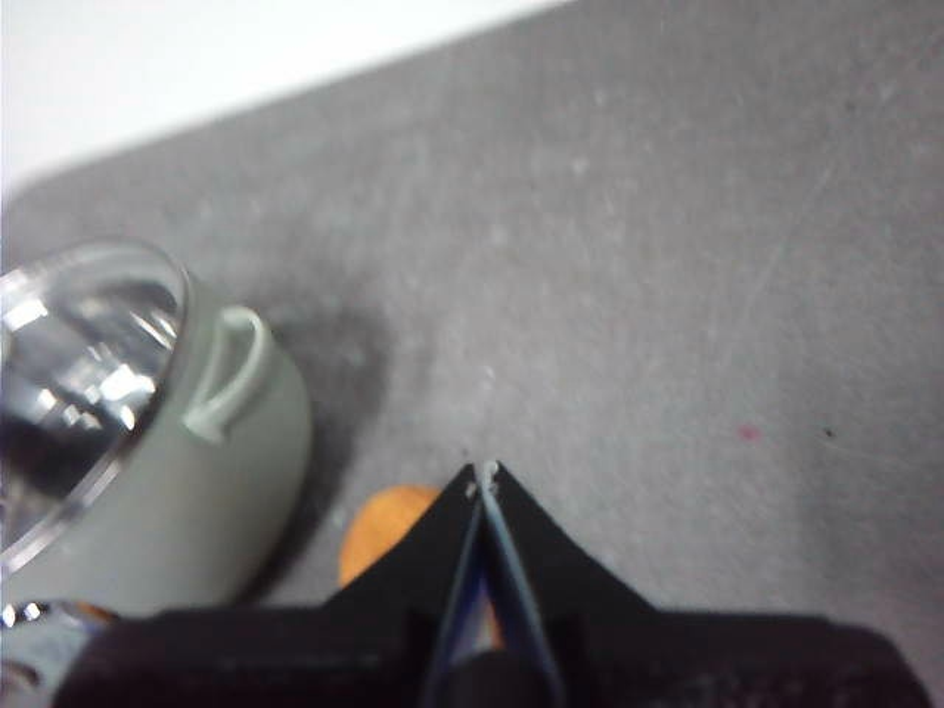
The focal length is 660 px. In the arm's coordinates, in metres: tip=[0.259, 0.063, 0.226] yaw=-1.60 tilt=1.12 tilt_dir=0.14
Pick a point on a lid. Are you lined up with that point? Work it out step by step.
Lid: pixel (93, 313)
Going straight down, the gripper lands: below the image
Gap right in the image: about -0.292 m
Gap up in the image: about 0.228 m
Image right, in the arm's axes = (cos(yaw), sin(yaw)) = (cos(-1.60), sin(-1.60)) = (-0.029, -1.000)
Image up, in the arm's axes = (-sin(yaw), cos(yaw)) = (1.000, -0.029)
Move = gap right * image right + gap up * image up = -0.292 * (-0.029, -1.000) + 0.228 * (1.000, -0.029) = (0.236, 0.285) m
Goal = tip + move = (0.259, 0.063) + (0.236, 0.285) = (0.495, 0.348) m
Distance to move = sqrt(0.236^2 + 0.285^2) = 0.370 m
Lined up (within 0.02 m)? 0.370 >= 0.02, so no
